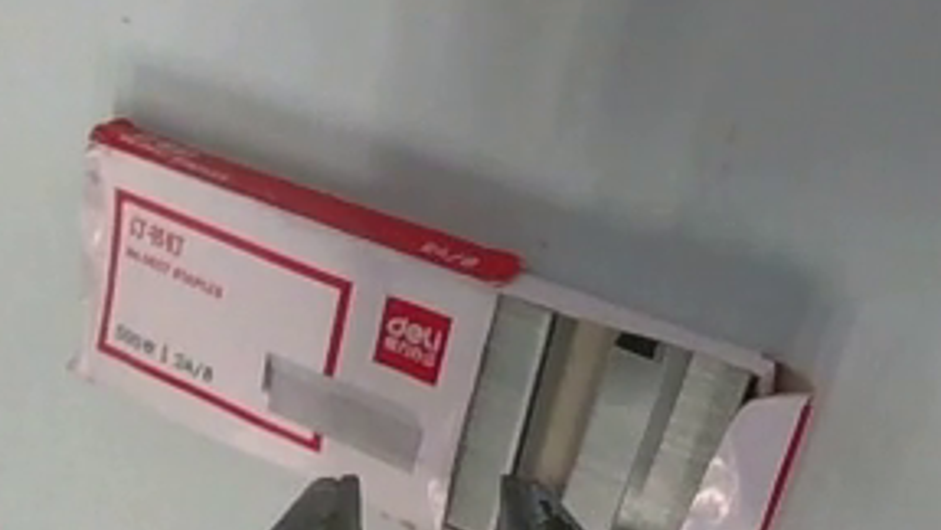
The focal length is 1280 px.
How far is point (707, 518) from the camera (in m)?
0.160
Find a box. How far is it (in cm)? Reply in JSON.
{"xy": [331, 335], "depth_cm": 17.3}
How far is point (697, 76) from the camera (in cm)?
15.1
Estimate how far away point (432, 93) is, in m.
0.167
